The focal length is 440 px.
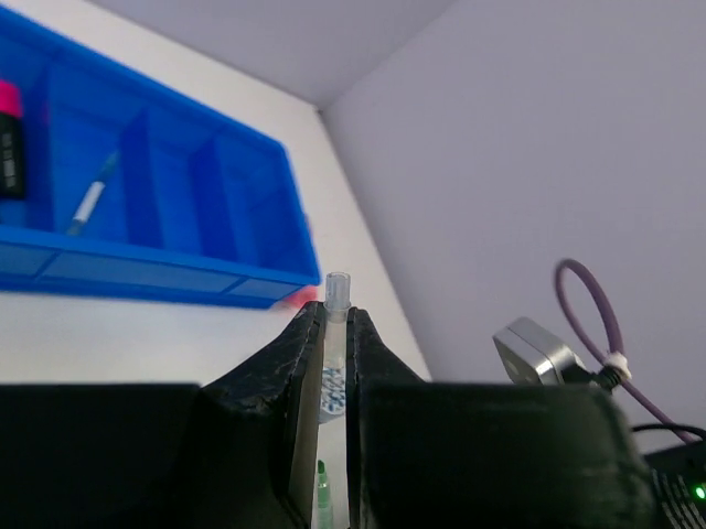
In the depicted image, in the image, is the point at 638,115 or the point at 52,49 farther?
the point at 638,115

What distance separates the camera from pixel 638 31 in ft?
2.024

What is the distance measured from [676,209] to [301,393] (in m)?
0.704

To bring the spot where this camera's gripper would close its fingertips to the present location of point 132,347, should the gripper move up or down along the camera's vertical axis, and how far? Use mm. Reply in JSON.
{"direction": "down", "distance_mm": 51}

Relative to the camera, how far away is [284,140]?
0.726 m

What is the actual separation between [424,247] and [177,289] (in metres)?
0.502

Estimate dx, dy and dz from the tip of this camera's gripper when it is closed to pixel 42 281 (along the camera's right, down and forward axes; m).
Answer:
(-0.224, -0.007, 0.168)

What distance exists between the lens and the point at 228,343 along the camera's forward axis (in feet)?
1.480

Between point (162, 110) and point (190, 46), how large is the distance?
0.263 m

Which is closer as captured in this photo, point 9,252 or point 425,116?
point 9,252

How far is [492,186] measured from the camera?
2.408ft

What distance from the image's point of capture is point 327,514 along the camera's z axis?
44.4 centimetres

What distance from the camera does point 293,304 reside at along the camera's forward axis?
53.9 centimetres

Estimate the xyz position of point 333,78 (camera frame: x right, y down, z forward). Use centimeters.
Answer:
(-3.7, -36.4, 82.7)

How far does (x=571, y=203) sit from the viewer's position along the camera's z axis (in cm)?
67.0

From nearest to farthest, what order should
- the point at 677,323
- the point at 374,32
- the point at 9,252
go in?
1. the point at 9,252
2. the point at 677,323
3. the point at 374,32

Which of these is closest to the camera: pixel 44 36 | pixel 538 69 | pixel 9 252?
pixel 9 252

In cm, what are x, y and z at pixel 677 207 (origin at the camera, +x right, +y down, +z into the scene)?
(45.3, -8.5, 59.8)

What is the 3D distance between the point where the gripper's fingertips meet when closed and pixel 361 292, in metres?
0.556

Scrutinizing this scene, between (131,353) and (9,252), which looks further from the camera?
(131,353)

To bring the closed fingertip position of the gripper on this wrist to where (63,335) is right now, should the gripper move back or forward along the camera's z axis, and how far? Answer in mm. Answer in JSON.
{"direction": "forward", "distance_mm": 181}

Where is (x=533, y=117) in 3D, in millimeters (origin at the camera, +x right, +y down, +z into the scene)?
(291, -244, 695)

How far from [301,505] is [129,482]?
0.056 m

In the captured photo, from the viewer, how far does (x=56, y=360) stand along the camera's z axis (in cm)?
31.9

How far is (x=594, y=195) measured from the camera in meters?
0.654

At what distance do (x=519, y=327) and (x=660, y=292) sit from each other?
0.503 metres

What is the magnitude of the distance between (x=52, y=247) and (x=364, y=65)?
27.56 inches
